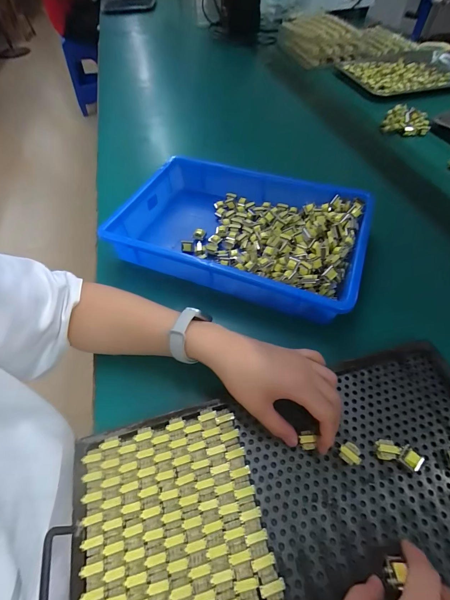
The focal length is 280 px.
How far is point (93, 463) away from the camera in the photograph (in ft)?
0.926

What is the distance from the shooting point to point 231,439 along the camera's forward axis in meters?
0.292

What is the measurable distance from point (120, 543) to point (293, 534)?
15.3cm

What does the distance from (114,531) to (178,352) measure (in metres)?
0.166

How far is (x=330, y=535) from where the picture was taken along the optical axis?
0.257 m

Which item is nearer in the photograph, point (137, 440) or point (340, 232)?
point (137, 440)

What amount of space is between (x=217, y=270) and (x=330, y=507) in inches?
10.96

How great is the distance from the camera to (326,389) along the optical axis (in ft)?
0.921

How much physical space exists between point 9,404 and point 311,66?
4.022 ft

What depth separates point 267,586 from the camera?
0.228 m

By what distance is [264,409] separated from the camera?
28.2cm

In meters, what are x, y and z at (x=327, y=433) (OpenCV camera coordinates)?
(0.097, 0.126, 0.269)

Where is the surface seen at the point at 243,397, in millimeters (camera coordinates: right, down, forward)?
(19, 98, 285)

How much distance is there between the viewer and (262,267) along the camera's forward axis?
1.304 ft

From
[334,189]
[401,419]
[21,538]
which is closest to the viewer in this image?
[21,538]

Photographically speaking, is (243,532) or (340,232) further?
(340,232)

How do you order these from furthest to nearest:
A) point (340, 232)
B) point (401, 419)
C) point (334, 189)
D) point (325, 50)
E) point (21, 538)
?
point (325, 50)
point (334, 189)
point (340, 232)
point (401, 419)
point (21, 538)

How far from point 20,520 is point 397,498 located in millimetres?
355

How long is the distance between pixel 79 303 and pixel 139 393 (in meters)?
0.132

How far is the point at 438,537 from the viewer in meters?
0.254

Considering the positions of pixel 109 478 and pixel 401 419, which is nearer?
pixel 109 478

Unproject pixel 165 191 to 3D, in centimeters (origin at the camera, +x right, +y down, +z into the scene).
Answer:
(-11.0, -20.0, 52.2)

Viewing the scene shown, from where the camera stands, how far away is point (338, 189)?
44.5 cm
